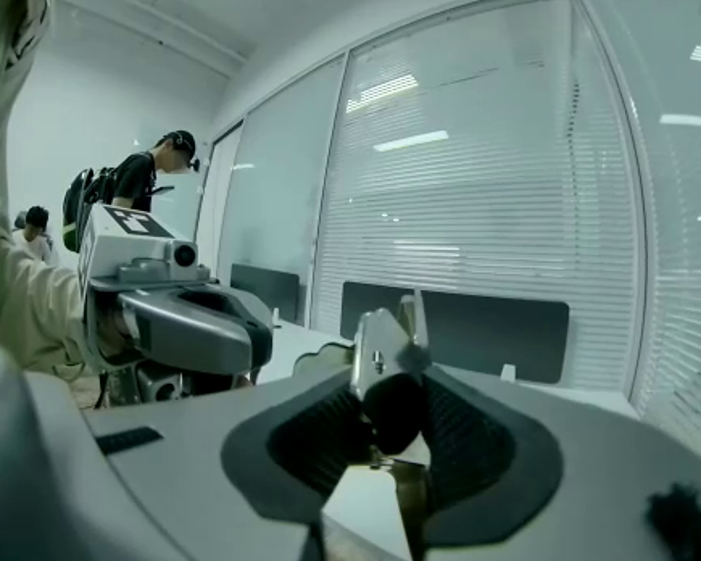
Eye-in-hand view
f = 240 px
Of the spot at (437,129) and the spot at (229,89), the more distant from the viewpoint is the spot at (229,89).
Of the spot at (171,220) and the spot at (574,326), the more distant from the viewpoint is the spot at (171,220).
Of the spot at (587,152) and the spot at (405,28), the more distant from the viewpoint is the spot at (405,28).
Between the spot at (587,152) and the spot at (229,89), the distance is 375 cm.
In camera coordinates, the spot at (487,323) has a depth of 63 cm.
